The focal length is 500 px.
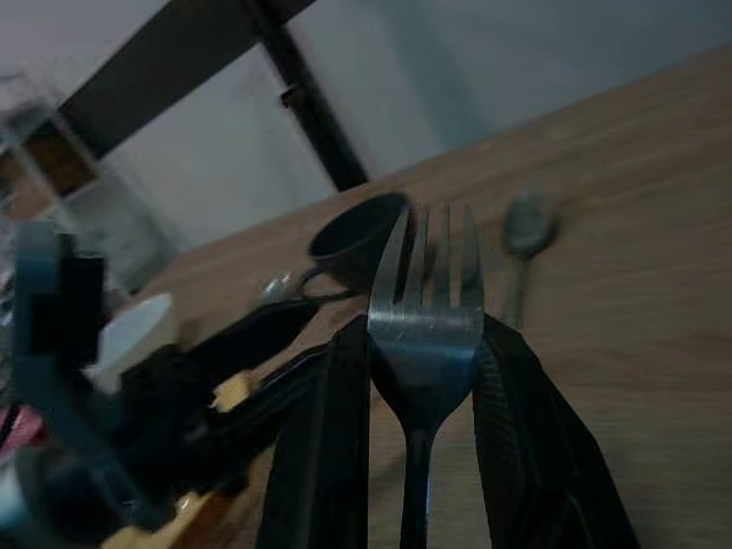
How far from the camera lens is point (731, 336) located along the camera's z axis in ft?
0.744

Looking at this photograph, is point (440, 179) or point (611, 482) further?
point (440, 179)

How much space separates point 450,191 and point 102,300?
42.2 centimetres

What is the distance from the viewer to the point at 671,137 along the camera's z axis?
0.411m

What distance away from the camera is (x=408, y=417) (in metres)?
0.098

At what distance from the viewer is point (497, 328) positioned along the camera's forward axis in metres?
0.097

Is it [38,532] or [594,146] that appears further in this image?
[594,146]

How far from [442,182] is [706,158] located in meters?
0.282

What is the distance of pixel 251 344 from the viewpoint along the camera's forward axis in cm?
23.1

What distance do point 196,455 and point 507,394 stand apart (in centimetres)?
14.1

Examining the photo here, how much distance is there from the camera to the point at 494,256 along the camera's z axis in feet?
1.308

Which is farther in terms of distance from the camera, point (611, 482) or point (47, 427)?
point (47, 427)

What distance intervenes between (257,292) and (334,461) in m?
0.529

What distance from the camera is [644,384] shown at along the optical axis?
0.754 ft

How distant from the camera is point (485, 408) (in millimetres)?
86

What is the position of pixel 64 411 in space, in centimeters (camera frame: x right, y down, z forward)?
(-10.5, 4.8, 17.2)

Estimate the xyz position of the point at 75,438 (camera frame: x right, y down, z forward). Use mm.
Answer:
(-102, 58, 174)

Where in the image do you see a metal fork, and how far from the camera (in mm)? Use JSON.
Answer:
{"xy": [424, 333], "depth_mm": 98}
